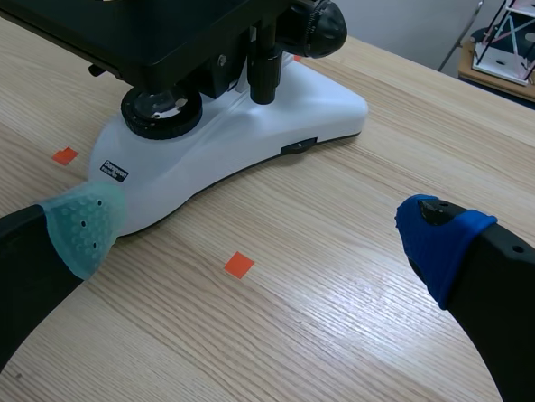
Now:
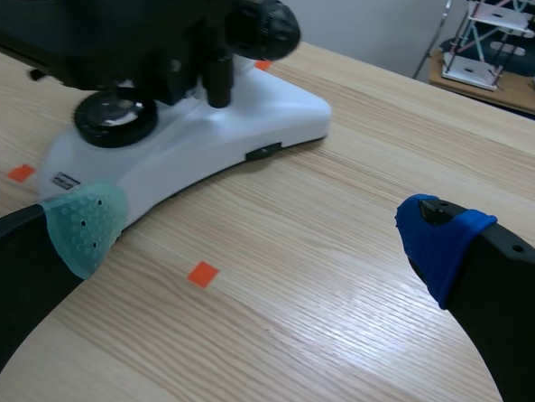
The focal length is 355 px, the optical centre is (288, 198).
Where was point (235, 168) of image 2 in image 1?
[270, 161]
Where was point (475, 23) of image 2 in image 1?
[511, 14]
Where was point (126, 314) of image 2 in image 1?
[167, 300]
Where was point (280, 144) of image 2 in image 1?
[315, 139]
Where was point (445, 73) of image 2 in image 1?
[475, 65]
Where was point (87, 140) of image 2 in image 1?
[133, 131]
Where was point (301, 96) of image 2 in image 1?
[339, 91]
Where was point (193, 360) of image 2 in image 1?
[230, 347]
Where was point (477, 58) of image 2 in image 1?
[511, 50]
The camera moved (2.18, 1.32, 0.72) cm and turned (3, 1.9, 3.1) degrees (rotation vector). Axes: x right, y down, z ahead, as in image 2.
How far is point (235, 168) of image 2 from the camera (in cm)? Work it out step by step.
In image 1: (270, 161)
Lens distortion: small
With the camera's turn undone = (270, 161) rotated by (-3, -1.9, -3.1) degrees = (257, 181)
Parallax in x = 257 − 235 = 22 px
Pixels from centre = 257 − 288 = -31 px
Depth = (focal length × move right − pixels from centre × move ahead) ÷ parallax = (355 × 2.18 − (-31) × 0.72) ÷ 22 = (773.9 − (-22.32)) ÷ 22 = 796.22 ÷ 22 = 36.2 cm
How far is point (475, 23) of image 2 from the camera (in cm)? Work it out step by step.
In image 1: (511, 14)
Lens distortion: small
With the camera's turn undone = (511, 14) rotated by (-3, -1.9, -3.1) degrees = (480, 29)
Parallax in y = 29 − 23 = 6 px, too small to triangulate
Estimated depth ≈ 99.5 cm
